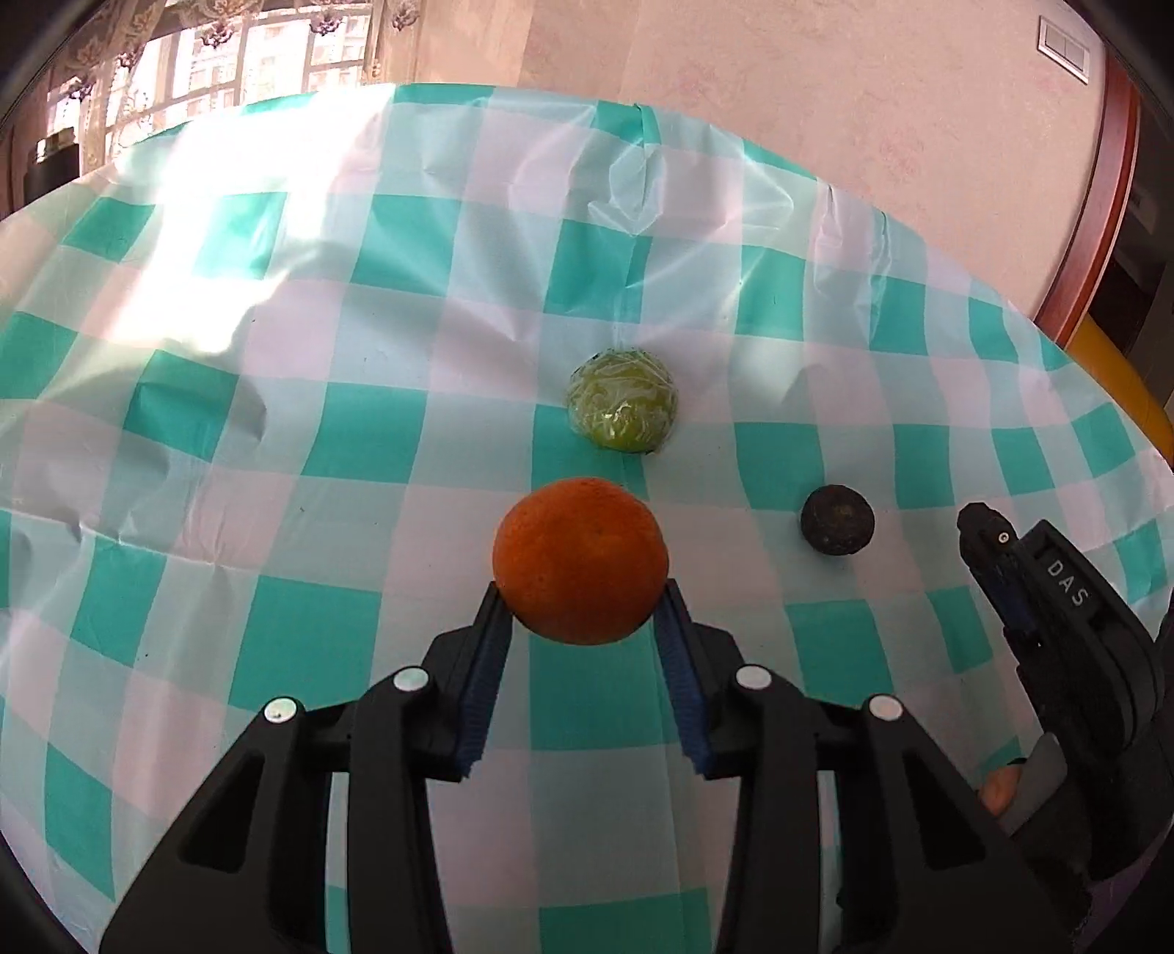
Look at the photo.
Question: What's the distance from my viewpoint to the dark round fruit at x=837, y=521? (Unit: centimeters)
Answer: 20.3 cm.

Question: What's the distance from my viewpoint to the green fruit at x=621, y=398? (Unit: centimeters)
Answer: 21.4 cm.

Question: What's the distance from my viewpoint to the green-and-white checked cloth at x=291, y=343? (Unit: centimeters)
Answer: 19.8 cm.

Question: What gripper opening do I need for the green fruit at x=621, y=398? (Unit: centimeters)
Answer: 5.6 cm.

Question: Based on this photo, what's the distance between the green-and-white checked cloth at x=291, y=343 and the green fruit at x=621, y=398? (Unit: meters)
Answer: 0.180 m.

